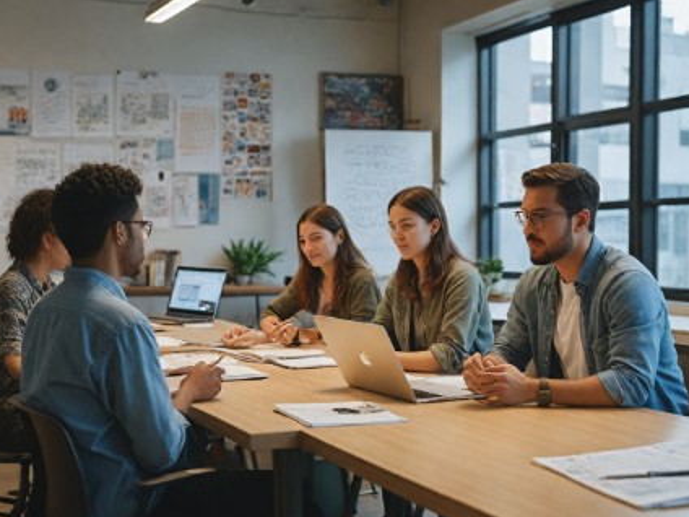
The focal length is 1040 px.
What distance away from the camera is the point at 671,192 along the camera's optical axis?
594 centimetres

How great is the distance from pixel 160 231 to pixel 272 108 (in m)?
1.26

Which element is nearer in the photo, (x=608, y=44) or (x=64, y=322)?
(x=64, y=322)

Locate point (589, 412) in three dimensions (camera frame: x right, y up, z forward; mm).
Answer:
(576, -361, 2463)

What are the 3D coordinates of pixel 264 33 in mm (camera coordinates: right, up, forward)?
(-606, 1694, 7751)

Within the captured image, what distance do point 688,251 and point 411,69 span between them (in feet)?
9.62

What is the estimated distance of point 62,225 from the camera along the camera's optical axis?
233 cm

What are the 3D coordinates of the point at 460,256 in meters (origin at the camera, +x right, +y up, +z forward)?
(0.39, 0.01, 3.50)

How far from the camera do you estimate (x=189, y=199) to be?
753 cm

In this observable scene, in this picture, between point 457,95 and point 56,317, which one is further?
point 457,95

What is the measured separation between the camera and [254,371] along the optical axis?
3.20 meters

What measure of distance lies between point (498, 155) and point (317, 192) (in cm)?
139

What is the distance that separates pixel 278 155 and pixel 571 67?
226cm

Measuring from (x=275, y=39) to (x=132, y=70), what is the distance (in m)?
1.12

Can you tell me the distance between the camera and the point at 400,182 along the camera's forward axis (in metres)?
7.50

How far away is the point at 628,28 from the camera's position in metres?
6.20

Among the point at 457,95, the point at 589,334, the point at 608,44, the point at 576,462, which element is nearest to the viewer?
the point at 576,462

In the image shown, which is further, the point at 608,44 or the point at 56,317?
the point at 608,44

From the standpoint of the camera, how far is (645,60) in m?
6.04

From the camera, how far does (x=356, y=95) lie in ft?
26.1

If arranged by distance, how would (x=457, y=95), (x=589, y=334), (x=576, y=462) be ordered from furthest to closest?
(x=457, y=95) > (x=589, y=334) > (x=576, y=462)

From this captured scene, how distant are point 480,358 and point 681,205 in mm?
3602

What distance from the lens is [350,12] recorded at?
801cm
